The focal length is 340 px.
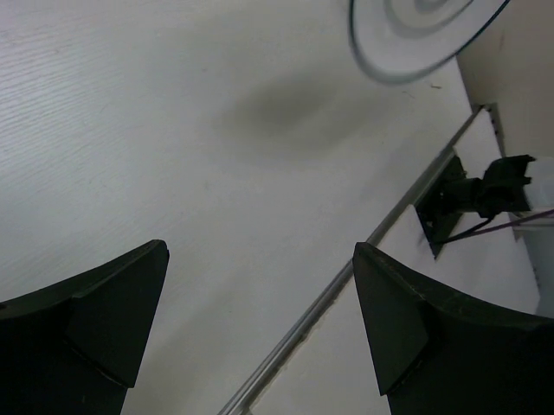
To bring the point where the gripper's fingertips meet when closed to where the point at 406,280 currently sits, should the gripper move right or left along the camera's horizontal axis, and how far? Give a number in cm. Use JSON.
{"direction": "right", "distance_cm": 4.4}

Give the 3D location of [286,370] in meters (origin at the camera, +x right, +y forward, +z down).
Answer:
(0.018, 0.398, 0.188)

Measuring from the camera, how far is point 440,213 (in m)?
0.623

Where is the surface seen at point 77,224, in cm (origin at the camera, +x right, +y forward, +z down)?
(-15.9, 27.8, 1.1)

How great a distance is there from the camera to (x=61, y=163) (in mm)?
273

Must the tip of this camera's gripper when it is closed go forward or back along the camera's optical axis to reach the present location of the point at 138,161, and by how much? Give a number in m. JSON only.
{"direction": "forward", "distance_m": 0.161}

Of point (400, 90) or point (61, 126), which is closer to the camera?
point (61, 126)

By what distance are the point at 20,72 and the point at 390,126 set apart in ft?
1.608

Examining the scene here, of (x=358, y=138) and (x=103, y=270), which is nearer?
(x=103, y=270)

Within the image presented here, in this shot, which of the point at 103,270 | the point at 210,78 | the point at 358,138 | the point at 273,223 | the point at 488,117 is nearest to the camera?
the point at 103,270

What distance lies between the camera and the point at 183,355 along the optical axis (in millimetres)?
329

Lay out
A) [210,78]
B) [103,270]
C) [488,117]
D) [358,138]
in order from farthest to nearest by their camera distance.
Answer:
[488,117]
[358,138]
[210,78]
[103,270]

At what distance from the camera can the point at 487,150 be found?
77.9 centimetres

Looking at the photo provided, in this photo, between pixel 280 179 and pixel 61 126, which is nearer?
pixel 61 126

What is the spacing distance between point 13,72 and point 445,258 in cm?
68.0

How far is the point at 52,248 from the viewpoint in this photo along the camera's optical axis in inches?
10.51

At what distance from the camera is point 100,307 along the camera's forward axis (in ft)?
0.310

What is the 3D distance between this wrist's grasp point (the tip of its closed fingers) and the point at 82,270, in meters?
0.201

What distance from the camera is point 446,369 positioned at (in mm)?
70

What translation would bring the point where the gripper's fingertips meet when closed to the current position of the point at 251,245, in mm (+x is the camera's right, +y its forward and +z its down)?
(-16, 232, 23)

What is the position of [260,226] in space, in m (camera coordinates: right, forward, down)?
(-0.011, 0.390, 0.018)

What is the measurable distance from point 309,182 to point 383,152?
0.174 meters

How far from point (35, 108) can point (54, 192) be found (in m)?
0.067

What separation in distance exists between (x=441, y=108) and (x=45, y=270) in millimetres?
693

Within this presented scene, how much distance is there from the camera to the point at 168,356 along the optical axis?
32.0 cm

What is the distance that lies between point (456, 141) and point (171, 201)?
0.619 m

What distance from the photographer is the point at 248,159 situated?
0.383 meters
